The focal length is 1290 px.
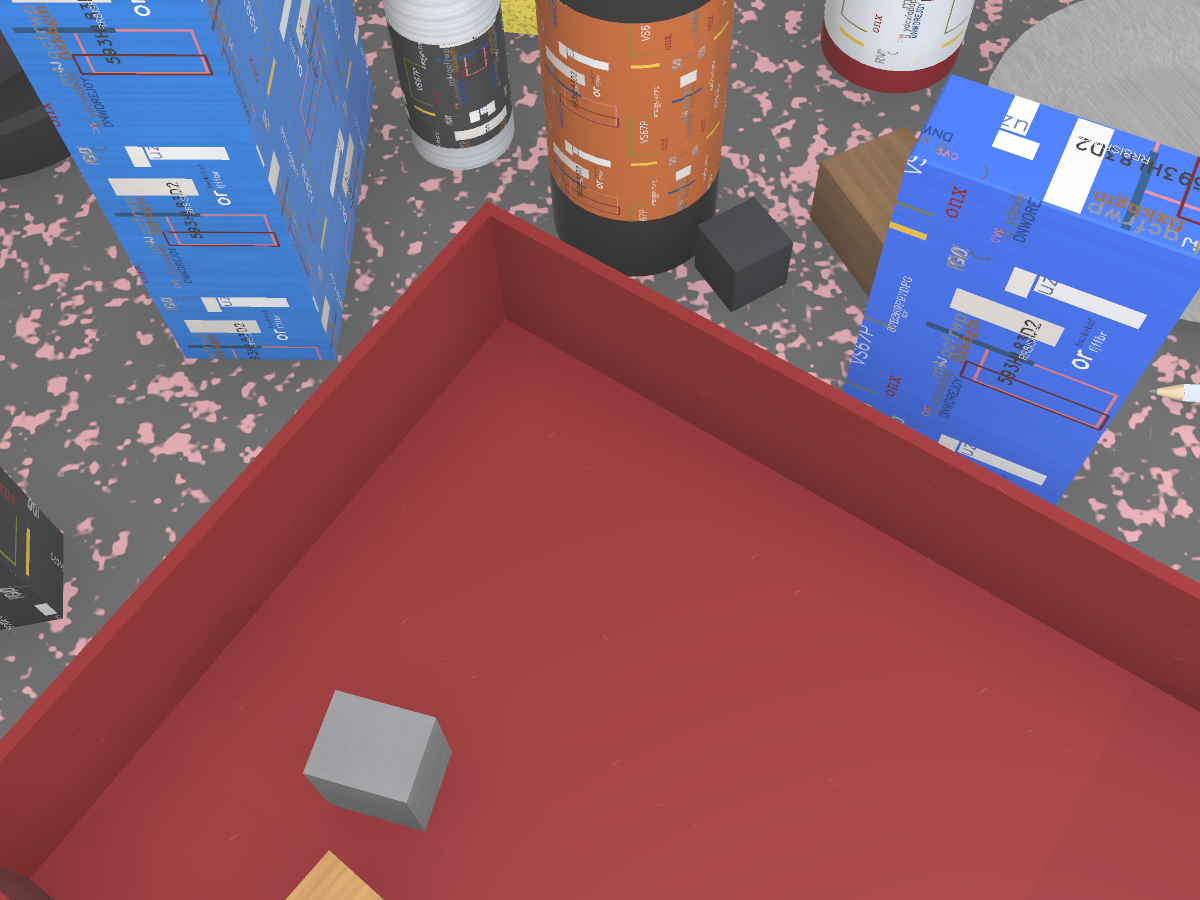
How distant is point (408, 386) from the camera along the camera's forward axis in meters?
0.524

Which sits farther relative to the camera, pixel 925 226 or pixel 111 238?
pixel 111 238

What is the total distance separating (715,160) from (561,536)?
0.173 metres

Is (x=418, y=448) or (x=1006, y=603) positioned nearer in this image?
(x=1006, y=603)

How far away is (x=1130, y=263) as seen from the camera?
0.392m

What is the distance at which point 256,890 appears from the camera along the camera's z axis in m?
0.458

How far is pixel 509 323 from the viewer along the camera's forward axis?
57.1 cm

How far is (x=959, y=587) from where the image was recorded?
0.507 metres

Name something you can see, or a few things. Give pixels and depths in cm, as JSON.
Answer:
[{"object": "box", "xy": [1025, 282], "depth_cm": 42.1}]

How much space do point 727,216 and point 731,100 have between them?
0.101 metres

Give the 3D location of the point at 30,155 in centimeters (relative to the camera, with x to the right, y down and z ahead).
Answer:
(-26.9, -13.9, 60.9)

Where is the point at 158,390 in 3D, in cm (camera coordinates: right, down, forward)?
(-19.3, -2.6, 56.2)

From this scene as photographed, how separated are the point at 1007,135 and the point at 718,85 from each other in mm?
139

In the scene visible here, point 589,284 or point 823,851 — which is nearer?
point 823,851

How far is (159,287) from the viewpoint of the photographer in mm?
521

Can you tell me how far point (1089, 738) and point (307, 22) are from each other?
1.339ft

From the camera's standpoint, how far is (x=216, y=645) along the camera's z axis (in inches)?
19.45

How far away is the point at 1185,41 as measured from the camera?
63.5 centimetres
